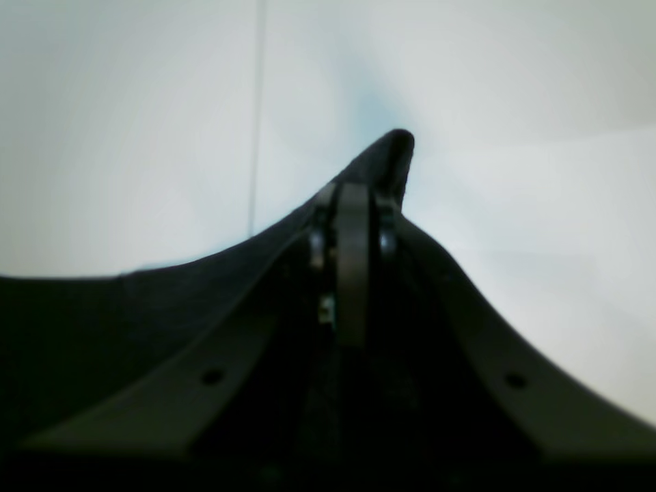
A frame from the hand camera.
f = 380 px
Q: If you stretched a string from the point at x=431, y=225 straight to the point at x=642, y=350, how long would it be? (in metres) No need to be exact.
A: About 0.12 m apart.
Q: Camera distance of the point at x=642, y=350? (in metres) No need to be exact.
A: Somewhere near 0.17 m.
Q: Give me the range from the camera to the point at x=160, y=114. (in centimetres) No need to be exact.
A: Roughly 28 cm from the viewpoint.
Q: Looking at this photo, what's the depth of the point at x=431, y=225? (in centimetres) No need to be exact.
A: Roughly 21 cm.
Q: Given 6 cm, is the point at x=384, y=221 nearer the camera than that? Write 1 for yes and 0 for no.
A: 0
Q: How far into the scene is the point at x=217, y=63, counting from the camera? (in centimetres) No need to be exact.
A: The camera is 28 cm from the point at x=217, y=63.
